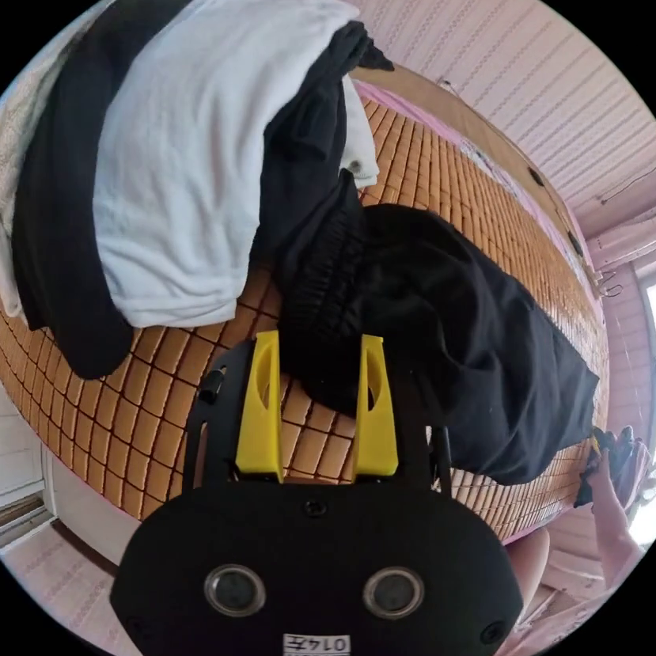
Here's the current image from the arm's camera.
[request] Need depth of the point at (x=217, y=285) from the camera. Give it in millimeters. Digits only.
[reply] 143
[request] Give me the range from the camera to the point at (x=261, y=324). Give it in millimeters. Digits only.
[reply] 207
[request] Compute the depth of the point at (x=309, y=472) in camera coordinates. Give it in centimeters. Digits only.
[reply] 19.0
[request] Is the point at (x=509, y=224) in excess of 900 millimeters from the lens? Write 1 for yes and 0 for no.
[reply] 0
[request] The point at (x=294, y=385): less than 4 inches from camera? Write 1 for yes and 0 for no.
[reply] 0
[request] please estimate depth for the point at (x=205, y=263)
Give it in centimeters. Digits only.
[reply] 12.6
